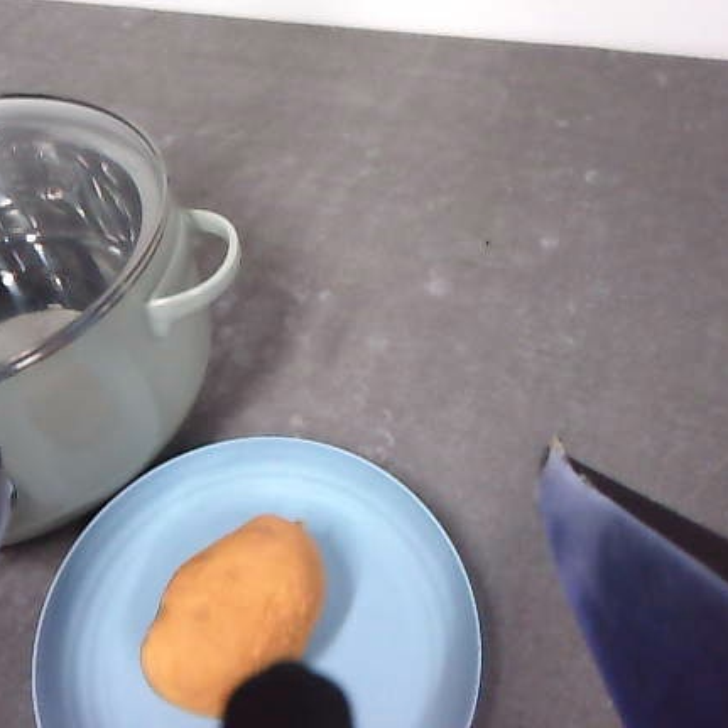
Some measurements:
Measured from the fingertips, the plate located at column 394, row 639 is twenty-six centimetres away.
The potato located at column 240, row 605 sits twenty-one centimetres from the gripper's fingertips.
